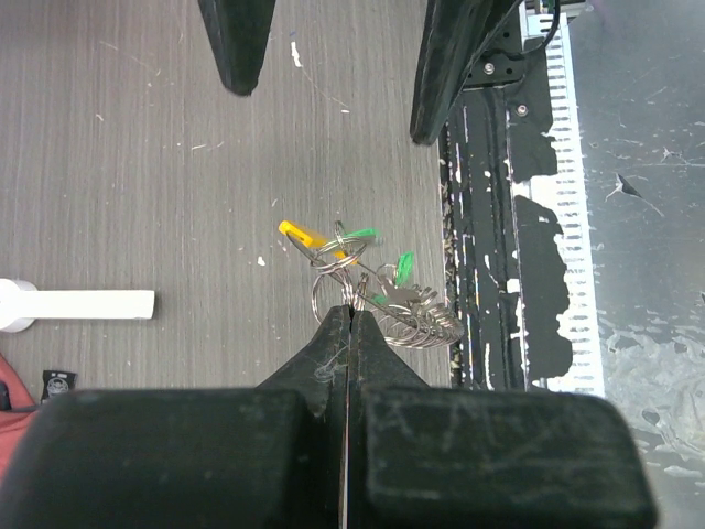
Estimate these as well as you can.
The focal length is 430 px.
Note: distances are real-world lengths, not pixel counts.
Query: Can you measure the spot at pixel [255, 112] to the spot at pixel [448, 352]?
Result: 32.9 cm.
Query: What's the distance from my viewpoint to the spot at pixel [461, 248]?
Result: 42.8 cm.
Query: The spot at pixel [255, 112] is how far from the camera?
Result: 47.8 cm.
